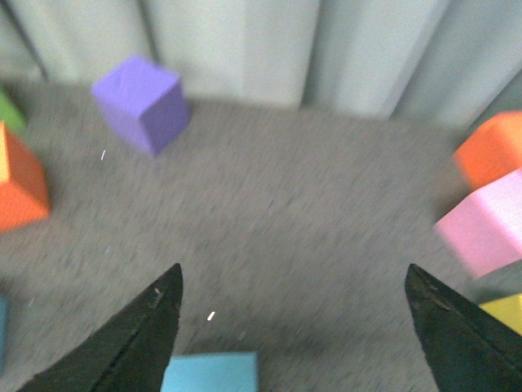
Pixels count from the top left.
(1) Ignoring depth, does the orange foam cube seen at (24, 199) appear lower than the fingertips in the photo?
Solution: no
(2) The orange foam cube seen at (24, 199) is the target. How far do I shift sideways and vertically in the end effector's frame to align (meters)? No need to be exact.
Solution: 0.21 left / 0.07 down
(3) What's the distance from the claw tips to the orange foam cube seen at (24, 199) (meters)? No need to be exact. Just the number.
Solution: 0.27
